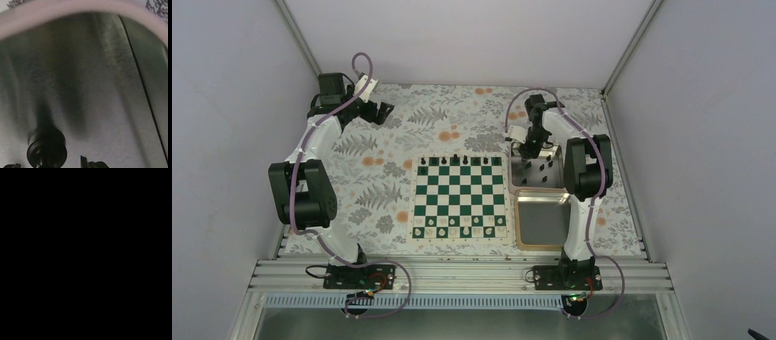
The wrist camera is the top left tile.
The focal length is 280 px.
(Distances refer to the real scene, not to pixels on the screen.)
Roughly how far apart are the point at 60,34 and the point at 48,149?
43 millimetres

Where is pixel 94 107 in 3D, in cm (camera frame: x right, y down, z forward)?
(0.4, 0.9, 10.9)

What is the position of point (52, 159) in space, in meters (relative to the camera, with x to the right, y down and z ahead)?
(-0.012, 0.028, 0.100)

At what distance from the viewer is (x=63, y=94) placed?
0.10m

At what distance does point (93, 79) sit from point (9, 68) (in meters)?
0.03

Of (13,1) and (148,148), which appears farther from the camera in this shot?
(148,148)

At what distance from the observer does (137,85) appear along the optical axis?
10.8 cm

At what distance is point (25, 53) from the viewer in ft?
0.32

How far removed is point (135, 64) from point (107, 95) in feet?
0.05

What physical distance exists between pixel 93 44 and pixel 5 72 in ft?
0.11

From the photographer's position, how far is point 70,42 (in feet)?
0.33

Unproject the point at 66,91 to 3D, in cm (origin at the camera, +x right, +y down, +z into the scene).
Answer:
(-0.7, 0.3, 10.5)

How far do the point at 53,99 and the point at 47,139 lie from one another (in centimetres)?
1.6

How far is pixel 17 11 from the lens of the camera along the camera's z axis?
0.303 ft

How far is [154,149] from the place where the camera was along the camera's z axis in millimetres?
118

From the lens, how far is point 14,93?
103 mm

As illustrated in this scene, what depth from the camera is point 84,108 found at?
108mm

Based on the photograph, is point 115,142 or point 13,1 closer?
point 13,1

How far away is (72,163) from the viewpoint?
0.12 m

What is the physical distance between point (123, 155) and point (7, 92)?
5.5 centimetres
